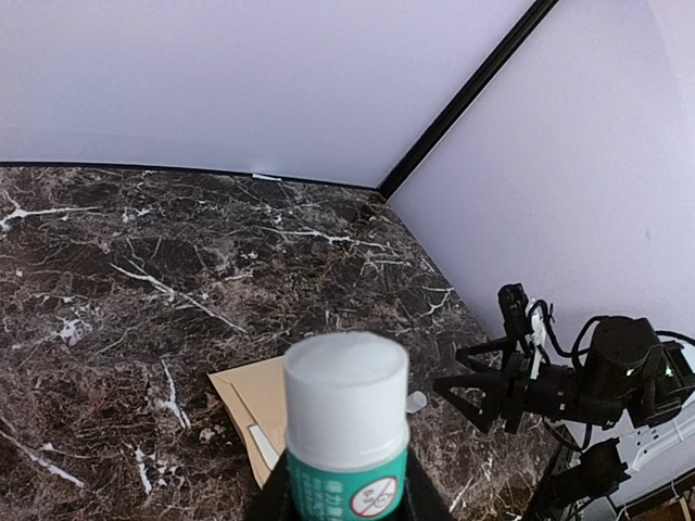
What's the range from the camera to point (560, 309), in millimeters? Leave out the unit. 687
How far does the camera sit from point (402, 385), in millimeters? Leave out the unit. 60
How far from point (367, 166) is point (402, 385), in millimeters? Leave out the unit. 830
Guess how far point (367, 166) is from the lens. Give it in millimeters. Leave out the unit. 851
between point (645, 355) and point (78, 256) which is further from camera point (78, 256)
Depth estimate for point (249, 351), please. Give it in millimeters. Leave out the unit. 391
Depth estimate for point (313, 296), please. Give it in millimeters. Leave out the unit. 511
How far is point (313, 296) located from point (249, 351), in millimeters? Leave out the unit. 144
